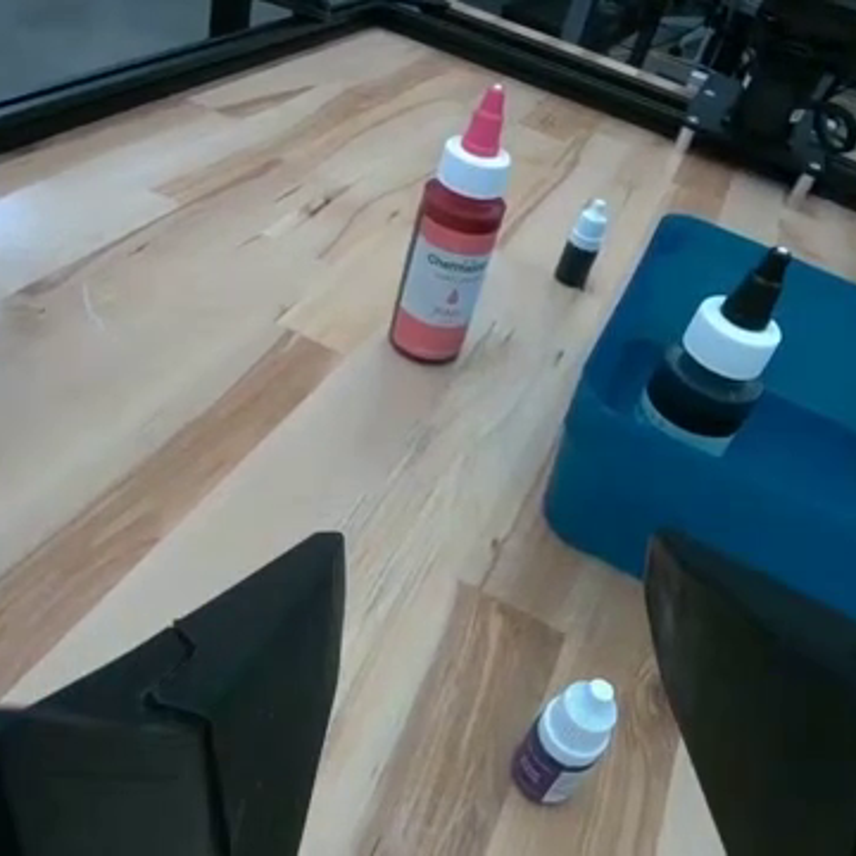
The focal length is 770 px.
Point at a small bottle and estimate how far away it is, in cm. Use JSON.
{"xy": [564, 745], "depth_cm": 19.8}
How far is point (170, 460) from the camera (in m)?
0.28
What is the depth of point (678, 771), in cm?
23.4
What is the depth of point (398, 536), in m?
0.28
